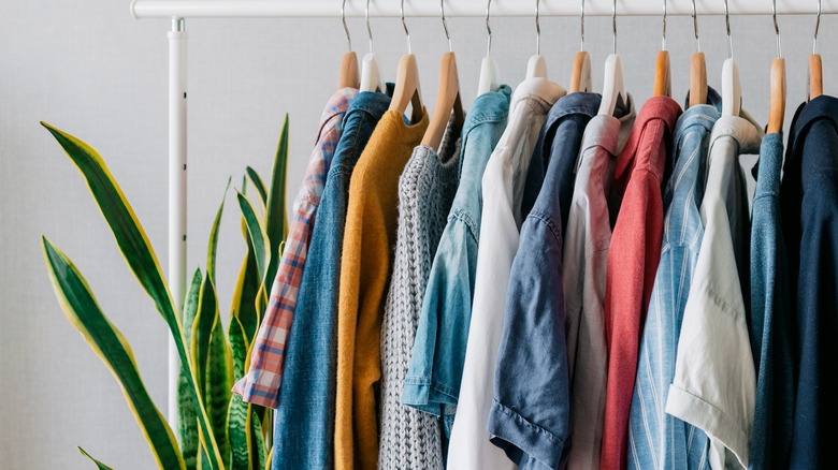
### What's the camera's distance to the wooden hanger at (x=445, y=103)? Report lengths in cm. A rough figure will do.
approx. 142 cm

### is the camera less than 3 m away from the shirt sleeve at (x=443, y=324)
yes

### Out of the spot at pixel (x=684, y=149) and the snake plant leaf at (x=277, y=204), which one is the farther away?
the snake plant leaf at (x=277, y=204)

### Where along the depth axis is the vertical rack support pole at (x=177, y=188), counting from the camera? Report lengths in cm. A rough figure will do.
approx. 154 cm

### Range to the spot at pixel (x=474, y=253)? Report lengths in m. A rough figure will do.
approx. 1.31 m

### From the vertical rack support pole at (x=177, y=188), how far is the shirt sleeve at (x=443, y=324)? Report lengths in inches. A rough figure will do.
approx. 18 in

